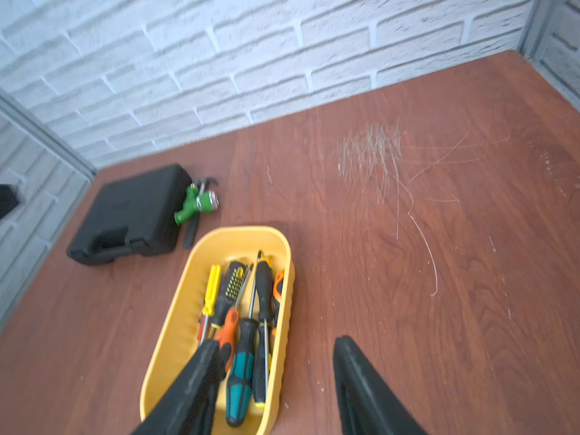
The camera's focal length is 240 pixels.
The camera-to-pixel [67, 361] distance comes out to 41.0 centimetres.
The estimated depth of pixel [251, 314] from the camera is 34.1 centimetres.
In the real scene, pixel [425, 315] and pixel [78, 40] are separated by 79.4 centimetres, point to point.
